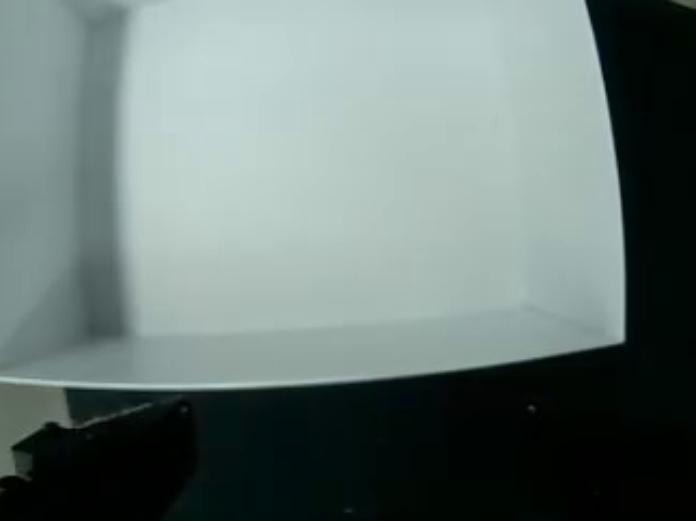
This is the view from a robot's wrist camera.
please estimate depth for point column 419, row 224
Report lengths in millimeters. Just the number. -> 339
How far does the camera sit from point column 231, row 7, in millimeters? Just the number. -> 333
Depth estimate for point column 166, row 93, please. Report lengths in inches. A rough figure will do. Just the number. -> 13
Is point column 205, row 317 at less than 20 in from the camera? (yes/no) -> yes
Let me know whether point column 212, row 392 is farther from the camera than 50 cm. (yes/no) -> no
